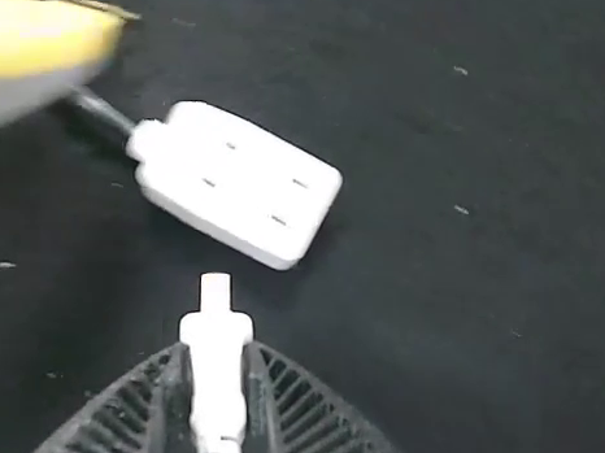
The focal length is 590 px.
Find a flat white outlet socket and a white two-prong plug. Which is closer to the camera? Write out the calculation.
Flat white outlet socket: at (236, 181), depth ≈ 15.5 cm
White two-prong plug: at (214, 371), depth ≈ 12.6 cm
Compare the depths: 12.6 < 15.5
Closer to the camera: white two-prong plug
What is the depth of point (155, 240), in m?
0.17
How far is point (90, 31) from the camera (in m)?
0.13
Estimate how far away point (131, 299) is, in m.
0.17
